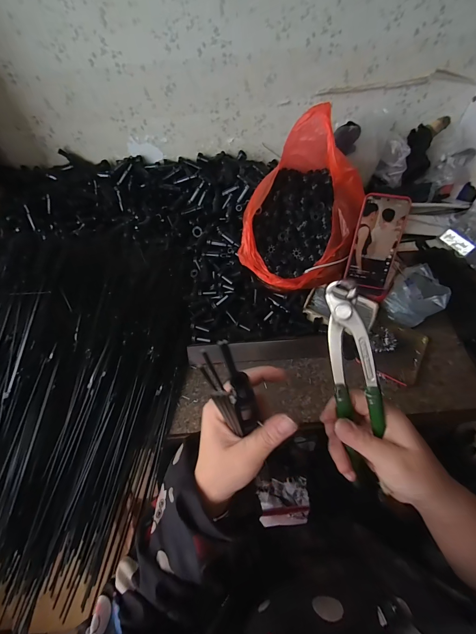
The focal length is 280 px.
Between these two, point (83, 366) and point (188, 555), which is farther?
point (83, 366)

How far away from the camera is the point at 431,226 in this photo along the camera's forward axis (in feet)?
2.276

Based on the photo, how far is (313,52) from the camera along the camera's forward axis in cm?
58.8

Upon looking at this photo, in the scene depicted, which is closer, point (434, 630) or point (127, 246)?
point (434, 630)

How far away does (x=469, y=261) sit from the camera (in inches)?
25.19

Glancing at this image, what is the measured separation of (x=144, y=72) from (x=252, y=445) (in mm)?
758

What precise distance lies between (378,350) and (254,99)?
623 mm

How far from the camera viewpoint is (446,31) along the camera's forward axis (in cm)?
57.9

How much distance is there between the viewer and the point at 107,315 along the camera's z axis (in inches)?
21.23

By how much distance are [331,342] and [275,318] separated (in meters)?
0.311

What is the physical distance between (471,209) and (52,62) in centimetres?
101.4

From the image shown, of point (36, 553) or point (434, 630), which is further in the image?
point (36, 553)

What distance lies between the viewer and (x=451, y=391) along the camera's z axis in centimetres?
47.3

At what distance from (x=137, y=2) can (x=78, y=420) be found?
0.753 meters

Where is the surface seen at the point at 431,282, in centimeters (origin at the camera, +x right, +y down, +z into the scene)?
(38.6, -6.9, 55.8)

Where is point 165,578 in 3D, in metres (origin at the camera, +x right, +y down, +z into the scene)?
(-0.062, 0.225, 0.242)

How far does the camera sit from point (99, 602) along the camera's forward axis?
25.8 cm

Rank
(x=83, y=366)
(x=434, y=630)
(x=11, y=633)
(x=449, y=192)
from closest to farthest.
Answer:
(x=434, y=630) → (x=11, y=633) → (x=83, y=366) → (x=449, y=192)

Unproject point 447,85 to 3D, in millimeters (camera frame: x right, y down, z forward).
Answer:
(489, -541, 653)

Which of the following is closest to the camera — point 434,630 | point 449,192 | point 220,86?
point 434,630

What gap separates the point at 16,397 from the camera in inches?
17.01

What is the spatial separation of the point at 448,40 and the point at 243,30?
1.431 feet

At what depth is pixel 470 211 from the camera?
0.720 meters
